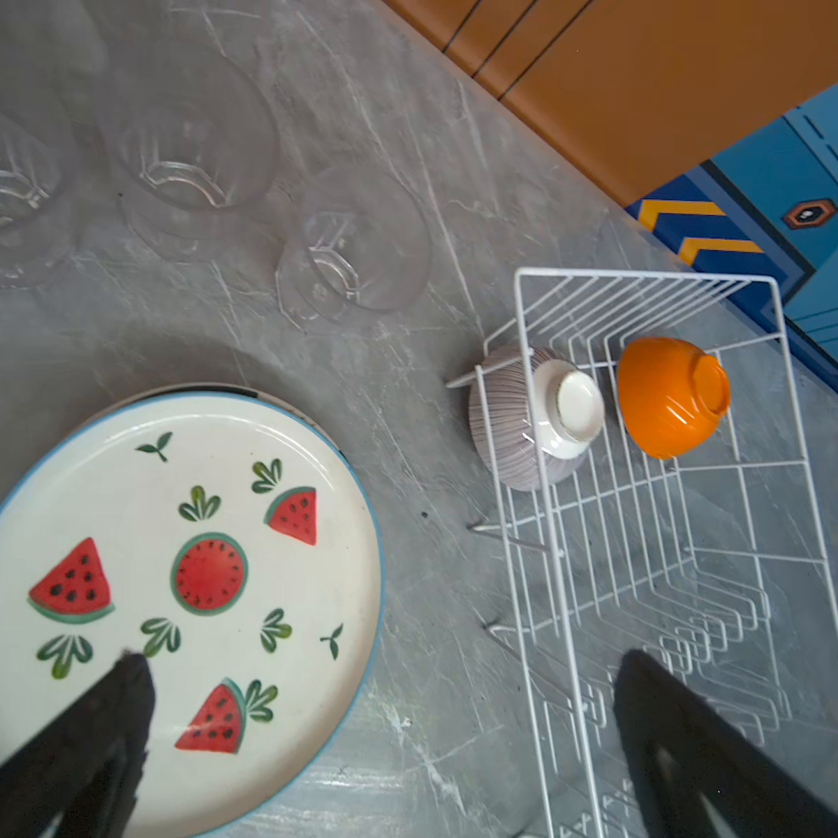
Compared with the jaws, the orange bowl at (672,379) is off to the right.
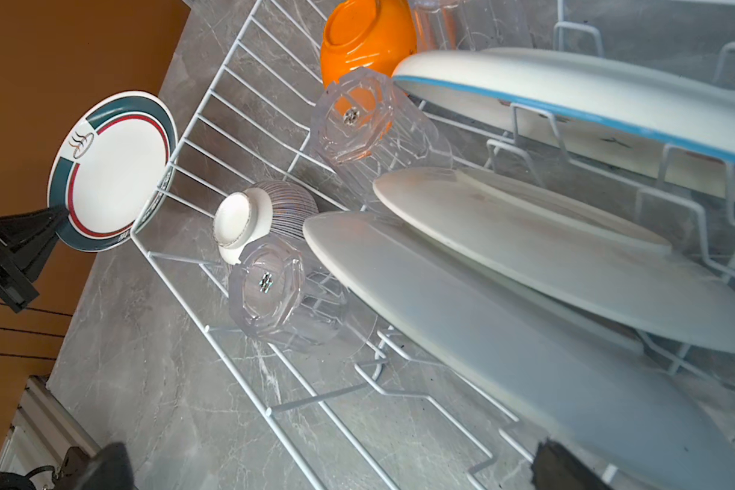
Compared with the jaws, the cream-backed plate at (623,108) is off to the right.
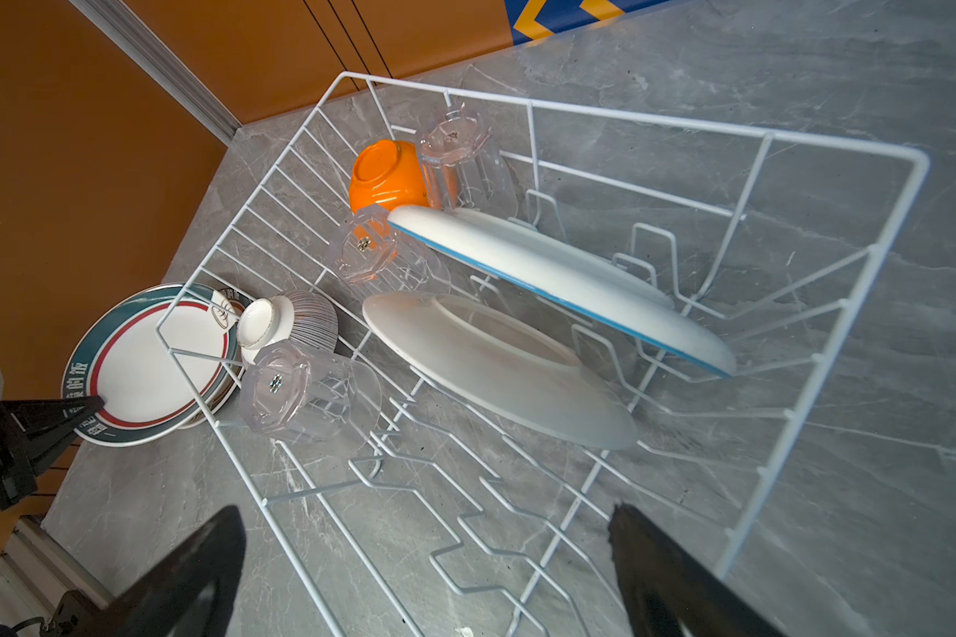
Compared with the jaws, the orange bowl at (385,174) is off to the left.
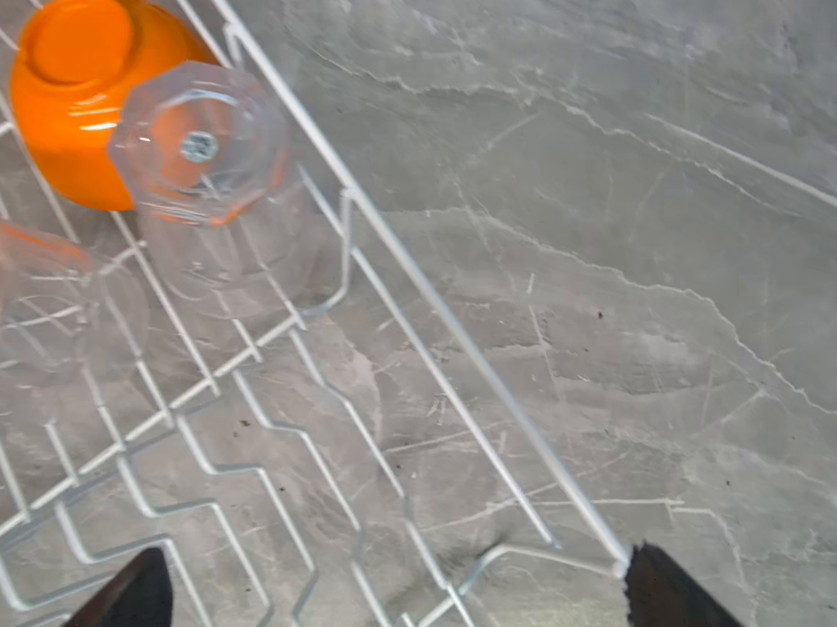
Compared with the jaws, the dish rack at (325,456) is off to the left.
